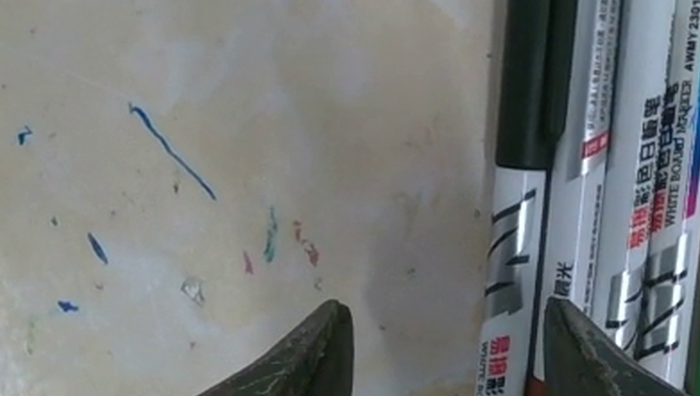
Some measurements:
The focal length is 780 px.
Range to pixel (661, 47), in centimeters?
14.1 cm
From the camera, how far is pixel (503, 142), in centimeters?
15.0 cm
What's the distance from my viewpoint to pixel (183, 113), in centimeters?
16.2 cm
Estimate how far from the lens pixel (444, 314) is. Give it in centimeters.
16.2 cm
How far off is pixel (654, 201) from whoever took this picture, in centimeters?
14.5 cm
